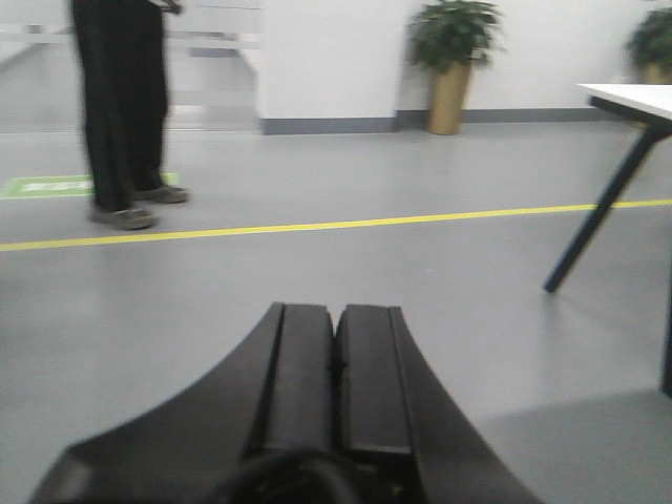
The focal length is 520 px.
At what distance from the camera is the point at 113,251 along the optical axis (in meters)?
2.016

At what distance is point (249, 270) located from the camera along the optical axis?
196.4cm

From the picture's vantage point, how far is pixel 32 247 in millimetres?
2029

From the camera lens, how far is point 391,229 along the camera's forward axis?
2.390 m

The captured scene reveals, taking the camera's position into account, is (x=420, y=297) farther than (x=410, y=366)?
Yes

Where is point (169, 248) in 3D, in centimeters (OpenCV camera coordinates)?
(-61.6, 7.1, 207.7)

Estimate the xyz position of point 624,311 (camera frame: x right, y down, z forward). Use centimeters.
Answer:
(105.0, 28.3, 183.3)

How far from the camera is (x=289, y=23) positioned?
348.6 centimetres

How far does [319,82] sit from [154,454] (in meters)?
3.786

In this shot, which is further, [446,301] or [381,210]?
[381,210]

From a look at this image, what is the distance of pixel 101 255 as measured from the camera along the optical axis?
197.1cm

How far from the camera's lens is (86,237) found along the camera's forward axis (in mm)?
2116

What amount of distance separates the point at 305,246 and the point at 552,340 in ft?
3.319

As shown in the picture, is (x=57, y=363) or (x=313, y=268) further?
(x=313, y=268)

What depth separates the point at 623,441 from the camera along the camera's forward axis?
127.5 centimetres

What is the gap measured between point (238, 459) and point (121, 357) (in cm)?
151.8

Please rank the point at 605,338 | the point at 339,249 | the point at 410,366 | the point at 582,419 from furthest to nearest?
1. the point at 339,249
2. the point at 605,338
3. the point at 582,419
4. the point at 410,366

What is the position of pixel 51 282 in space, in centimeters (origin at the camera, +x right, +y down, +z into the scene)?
(-92.9, 17.9, 178.8)

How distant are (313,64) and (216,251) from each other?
2014 millimetres

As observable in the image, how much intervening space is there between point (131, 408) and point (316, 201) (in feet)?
5.119

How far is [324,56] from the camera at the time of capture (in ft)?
11.860

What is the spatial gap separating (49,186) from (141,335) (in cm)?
147.9

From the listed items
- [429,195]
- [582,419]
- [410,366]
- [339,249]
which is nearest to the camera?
[410,366]
